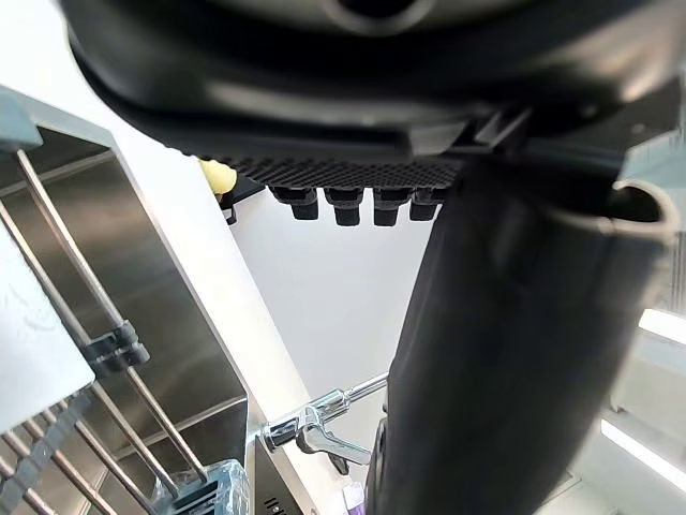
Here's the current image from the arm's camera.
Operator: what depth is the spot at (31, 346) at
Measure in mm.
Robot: 164 millimeters.
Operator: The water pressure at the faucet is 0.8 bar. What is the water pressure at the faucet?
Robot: The water pressure at the faucet is 0.8 bar.
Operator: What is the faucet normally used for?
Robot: Running water into the sink
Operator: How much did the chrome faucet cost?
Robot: The photo doesn't show what the faucet cost, so I can't tell.
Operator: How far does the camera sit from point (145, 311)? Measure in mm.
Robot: About 385 millimeters from the camera.
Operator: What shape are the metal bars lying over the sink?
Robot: Long, thin, straight rods
